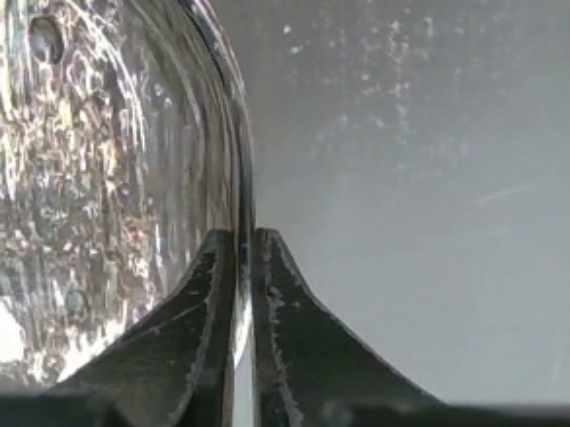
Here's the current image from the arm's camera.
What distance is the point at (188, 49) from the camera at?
15.3 centimeters.
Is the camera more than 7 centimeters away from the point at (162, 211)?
Yes.
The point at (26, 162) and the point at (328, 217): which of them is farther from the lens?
The point at (328, 217).
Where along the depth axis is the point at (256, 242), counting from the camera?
13.5 centimeters.
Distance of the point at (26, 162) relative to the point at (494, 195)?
11.3 centimeters.
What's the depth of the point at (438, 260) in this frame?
20.4 centimeters.
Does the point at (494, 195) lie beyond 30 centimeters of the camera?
No.
